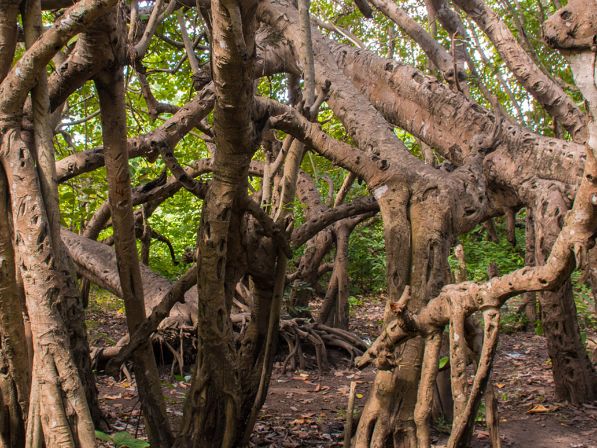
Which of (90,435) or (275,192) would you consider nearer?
(90,435)

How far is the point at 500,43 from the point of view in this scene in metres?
5.95

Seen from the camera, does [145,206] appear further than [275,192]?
No

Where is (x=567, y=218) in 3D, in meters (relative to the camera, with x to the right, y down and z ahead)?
(1.28, -0.02, 3.10)

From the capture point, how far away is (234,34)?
3553mm

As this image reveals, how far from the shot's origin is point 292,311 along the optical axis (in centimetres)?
987

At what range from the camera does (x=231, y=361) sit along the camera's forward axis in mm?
4354

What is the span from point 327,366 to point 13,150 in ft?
19.4

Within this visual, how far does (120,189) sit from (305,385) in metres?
4.02

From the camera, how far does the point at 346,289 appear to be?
997 cm

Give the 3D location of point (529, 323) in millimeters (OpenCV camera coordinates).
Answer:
(4016, 1750, 11201)

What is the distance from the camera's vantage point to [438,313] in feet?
11.7

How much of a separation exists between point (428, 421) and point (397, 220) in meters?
1.53

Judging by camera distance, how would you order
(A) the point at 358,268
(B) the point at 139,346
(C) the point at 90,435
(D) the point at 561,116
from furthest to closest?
(A) the point at 358,268 → (D) the point at 561,116 → (B) the point at 139,346 → (C) the point at 90,435

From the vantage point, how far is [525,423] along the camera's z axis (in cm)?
596

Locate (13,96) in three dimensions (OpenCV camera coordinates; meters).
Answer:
(-1.60, -0.71, 3.32)

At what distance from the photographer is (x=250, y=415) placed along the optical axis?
15.4ft

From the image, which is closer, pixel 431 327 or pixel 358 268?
pixel 431 327

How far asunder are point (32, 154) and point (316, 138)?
220 cm

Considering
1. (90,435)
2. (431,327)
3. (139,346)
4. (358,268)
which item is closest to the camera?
(90,435)

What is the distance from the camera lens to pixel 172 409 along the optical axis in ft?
20.6

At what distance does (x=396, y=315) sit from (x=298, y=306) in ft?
24.5

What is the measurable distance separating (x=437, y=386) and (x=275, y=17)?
384 cm
